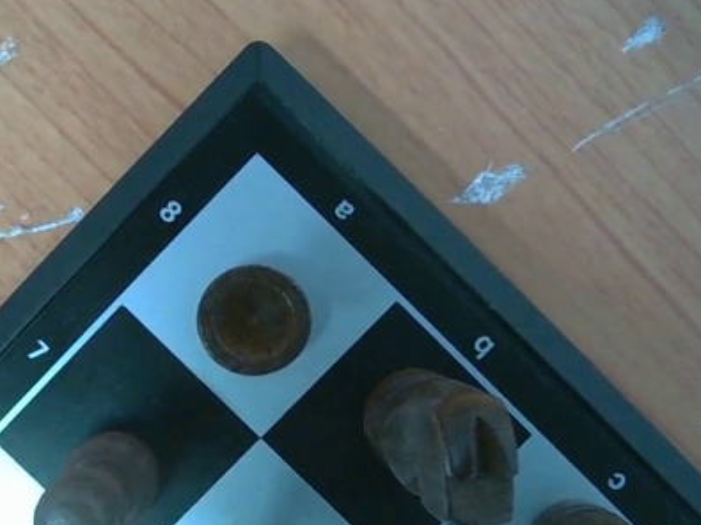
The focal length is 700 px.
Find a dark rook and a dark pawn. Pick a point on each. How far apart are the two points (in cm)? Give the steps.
Dark rook: pixel (254, 320), depth: about 8.4 cm
Dark pawn: pixel (94, 497), depth: about 9.1 cm
Gap in the image plane: about 3.1 cm
Depth gap = 9.1 - 8.4 = 0.7 cm
Total distance = sqrt(gap in the image plane^2 + depth gap^2) = sqrt(3.1^2 + 0.7^2) = 3.2 cm
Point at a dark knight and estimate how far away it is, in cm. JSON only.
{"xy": [446, 442], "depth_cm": 7.8}
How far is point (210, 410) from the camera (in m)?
0.114
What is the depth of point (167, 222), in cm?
11.3
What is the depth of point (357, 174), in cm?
11.2
